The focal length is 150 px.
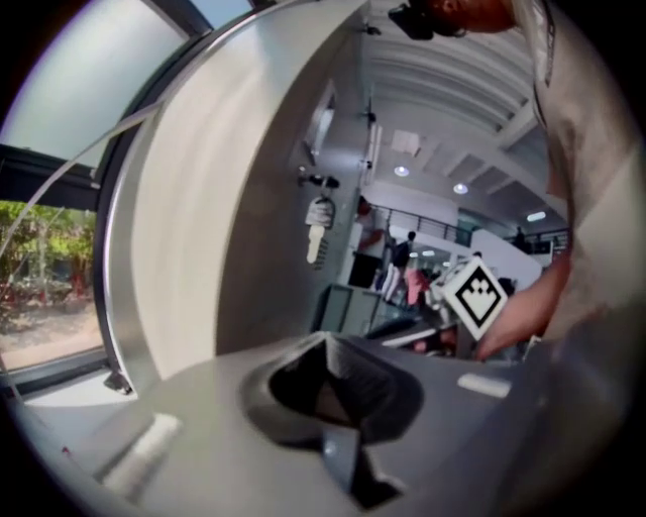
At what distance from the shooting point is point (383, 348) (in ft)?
0.247

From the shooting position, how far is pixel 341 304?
0.650m

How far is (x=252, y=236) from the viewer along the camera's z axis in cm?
9.1

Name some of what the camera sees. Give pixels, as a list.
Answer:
- ceiling (444, 91)

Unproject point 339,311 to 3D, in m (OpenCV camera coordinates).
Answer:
(0.068, 0.234, 0.651)

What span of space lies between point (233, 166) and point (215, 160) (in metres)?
0.023

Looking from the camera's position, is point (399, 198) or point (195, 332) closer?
point (195, 332)

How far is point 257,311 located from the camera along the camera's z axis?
0.120 m

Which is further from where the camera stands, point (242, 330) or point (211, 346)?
point (242, 330)

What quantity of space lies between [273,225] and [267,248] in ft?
0.061

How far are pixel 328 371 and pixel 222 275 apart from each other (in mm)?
96

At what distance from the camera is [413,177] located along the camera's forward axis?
17.614 ft

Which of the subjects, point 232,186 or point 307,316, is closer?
point 232,186

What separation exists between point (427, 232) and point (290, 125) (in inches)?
280.68

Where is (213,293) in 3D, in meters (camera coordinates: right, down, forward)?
(-0.063, 0.020, 0.074)

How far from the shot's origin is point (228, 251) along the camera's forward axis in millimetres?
75

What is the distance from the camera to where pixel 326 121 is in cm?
14.0

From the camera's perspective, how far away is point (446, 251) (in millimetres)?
5406
